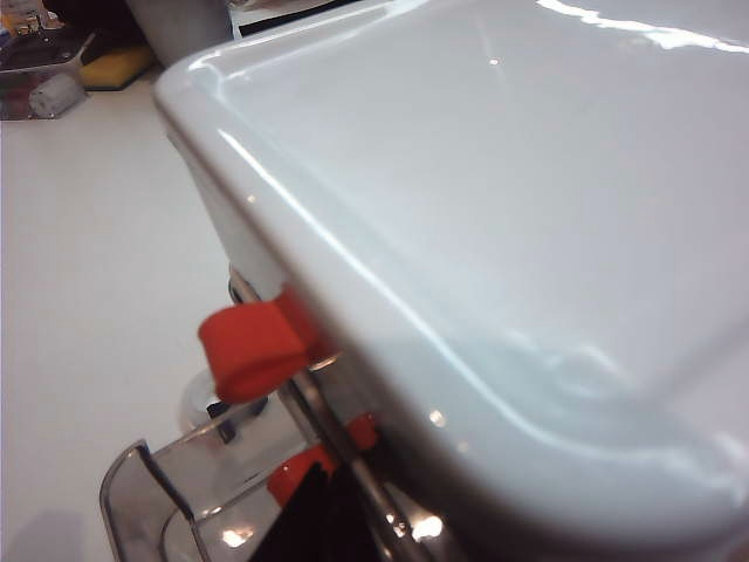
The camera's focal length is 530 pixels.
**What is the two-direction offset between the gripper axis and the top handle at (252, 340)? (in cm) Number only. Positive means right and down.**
(-1.3, -2.7)

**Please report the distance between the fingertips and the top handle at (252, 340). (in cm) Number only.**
3.1

